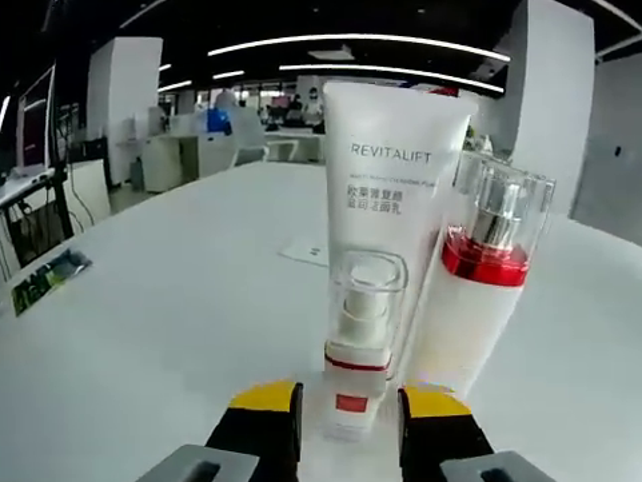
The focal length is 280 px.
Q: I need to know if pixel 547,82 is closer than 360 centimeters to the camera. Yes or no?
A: Yes
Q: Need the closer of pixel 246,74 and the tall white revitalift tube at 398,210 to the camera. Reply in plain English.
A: The tall white revitalift tube at 398,210, by the look of it.
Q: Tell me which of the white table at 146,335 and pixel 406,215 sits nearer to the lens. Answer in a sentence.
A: That would be pixel 406,215.
